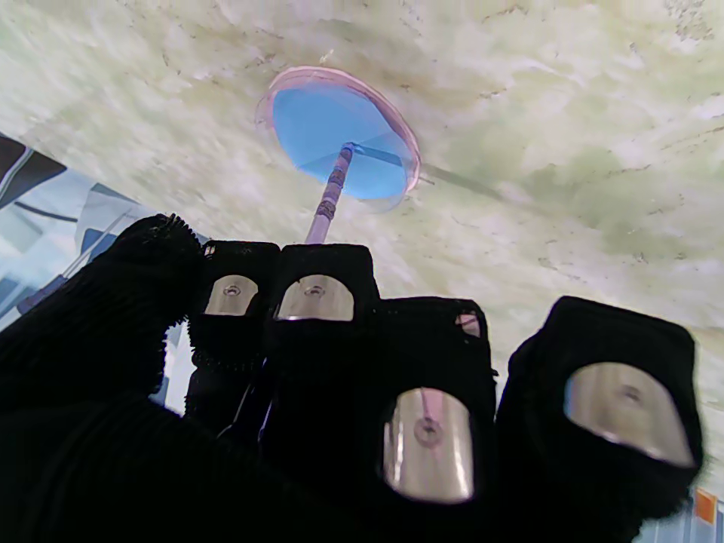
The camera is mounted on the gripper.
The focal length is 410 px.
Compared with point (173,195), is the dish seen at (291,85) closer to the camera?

yep

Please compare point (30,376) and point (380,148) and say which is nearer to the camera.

point (30,376)

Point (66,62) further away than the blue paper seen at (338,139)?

yep

